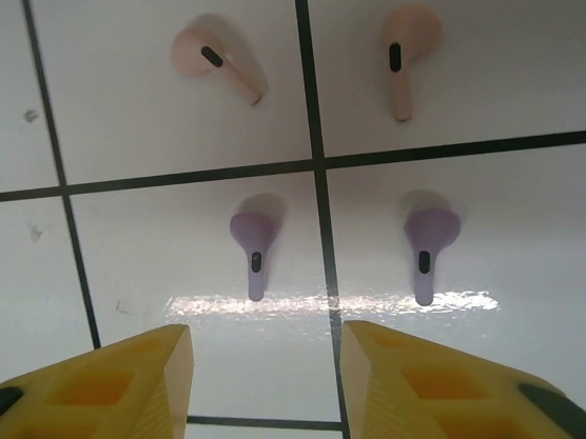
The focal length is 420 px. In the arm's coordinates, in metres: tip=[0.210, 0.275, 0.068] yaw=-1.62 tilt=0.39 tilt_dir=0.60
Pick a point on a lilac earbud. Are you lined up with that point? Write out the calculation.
Lilac earbud: at (431, 228)
Spot straight below the gripper: (303, 263)
Gap right in the picture ~ 0.041 m
Gap up in the picture ~ 0.015 m
Picture right, in the arm's axes = (cos(yaw), sin(yaw)) = (cos(-1.62), sin(-1.62)) = (-0.049, -0.999)
Picture up, in the arm's axes = (-sin(yaw), cos(yaw)) = (0.999, -0.049)
Move = gap right * picture right + gap up * picture up = 0.041 * (-0.049, -0.999) + 0.015 * (0.999, -0.049) = (0.013, -0.042) m
Target = tip + move = (0.210, 0.275) + (0.013, -0.042) = (0.223, 0.233) m
Length of the move = sqrt(0.013**2 + (-0.042)**2) = 0.044 m
Lined up (within 0.02 m)? 0.044 >= 0.02, so no
